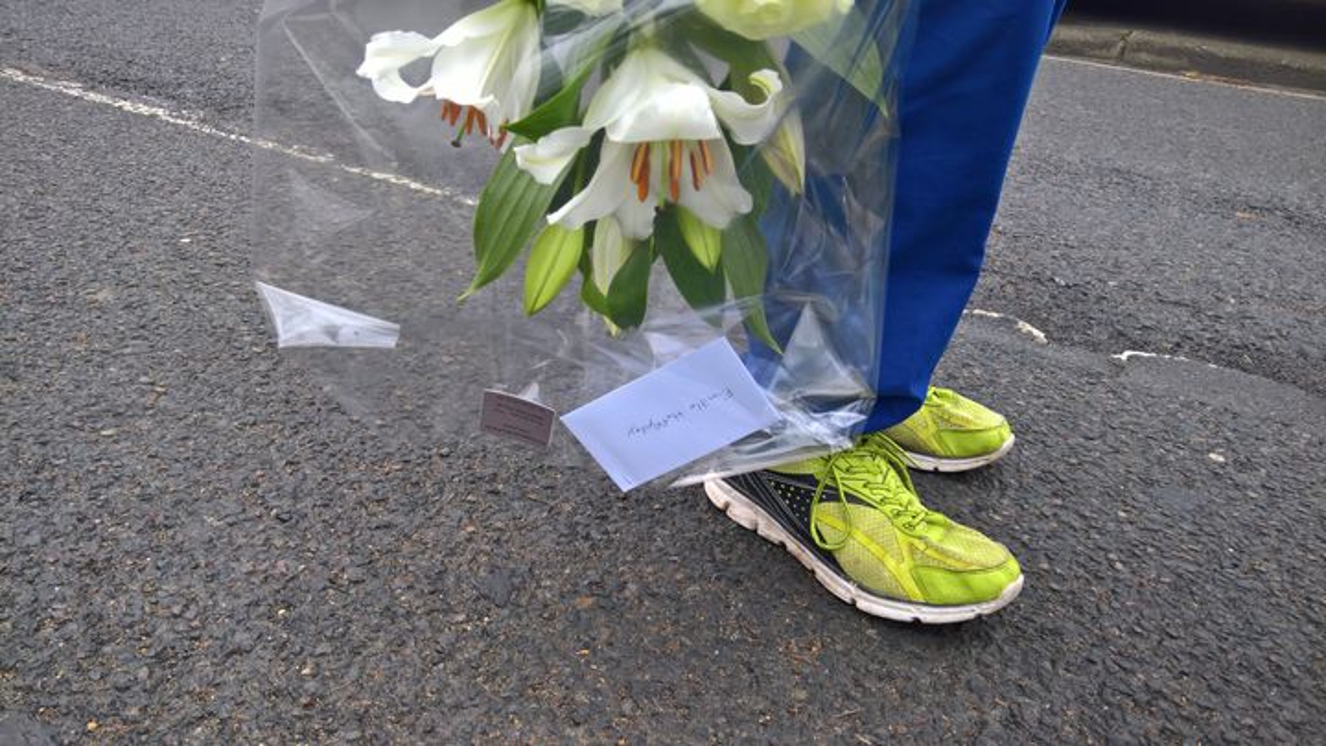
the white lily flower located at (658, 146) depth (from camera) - 3.9 feet
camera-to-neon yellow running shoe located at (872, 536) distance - 5.3 feet
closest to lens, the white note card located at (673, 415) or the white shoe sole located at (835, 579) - the white note card
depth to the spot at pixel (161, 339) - 6.5 feet
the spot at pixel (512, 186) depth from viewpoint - 4.0 feet
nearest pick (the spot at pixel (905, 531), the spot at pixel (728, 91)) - the spot at pixel (728, 91)
